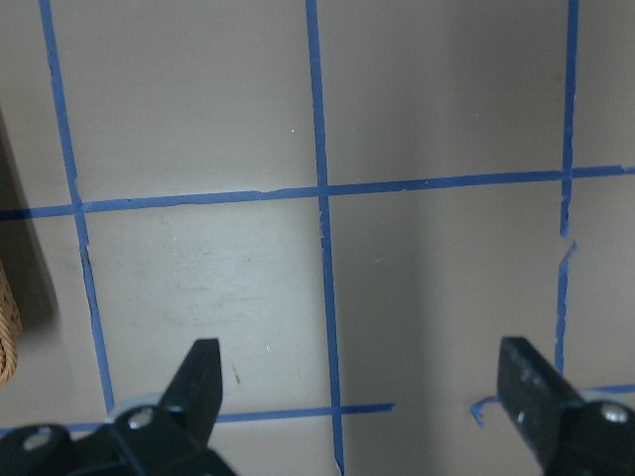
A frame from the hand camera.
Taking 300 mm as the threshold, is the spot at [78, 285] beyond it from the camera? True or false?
true
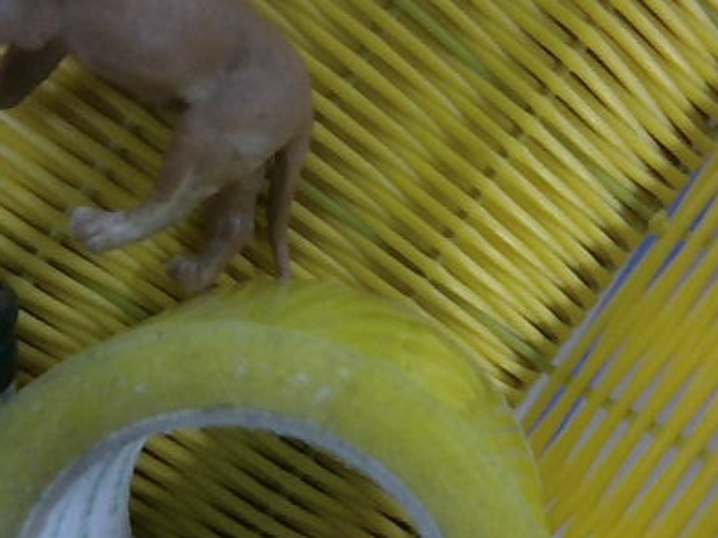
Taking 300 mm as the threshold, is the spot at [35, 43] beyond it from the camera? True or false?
false
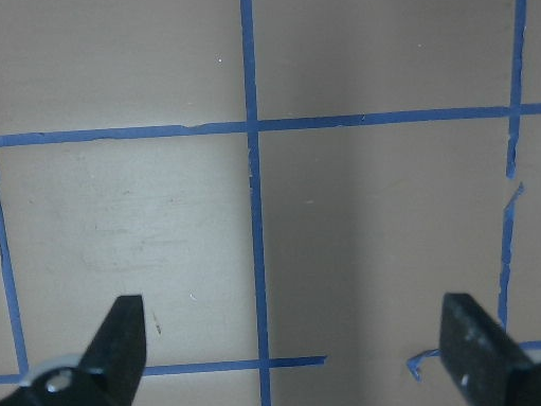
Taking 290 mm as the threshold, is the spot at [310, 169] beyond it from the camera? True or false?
true
